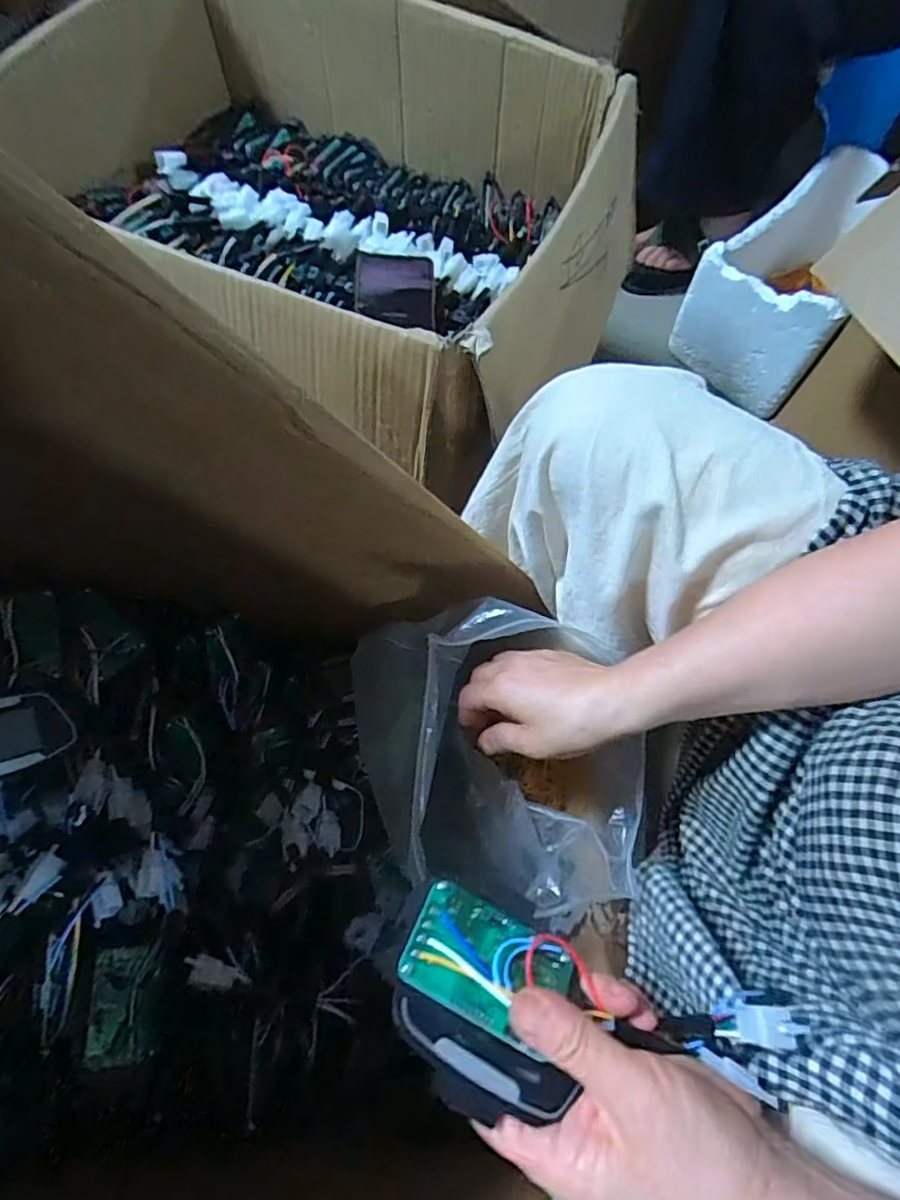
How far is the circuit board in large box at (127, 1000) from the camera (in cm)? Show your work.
Opposite edges: (130, 946), (115, 1070)
Real size ≈ 9.3 cm
Apparent size = sqrt((130 - 115)^2 + (1070 - 946)^2) = 125 px
Focal length ≈ 590 px
Depth = focal length * real size / apparent size = 590 * 9.3 / 125 = 43.9 cm
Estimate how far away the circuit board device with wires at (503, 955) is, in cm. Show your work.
Opposite edges: (396, 964), (776, 1108)
Real size ≈ 19.1 cm
Apparent size = sqrt((776 - 396)^2 + (1108 - 964)^2) = 406 px
Depth = focal length * real size / apparent size = 590 * 19.1 / 406 = 27.8 cm
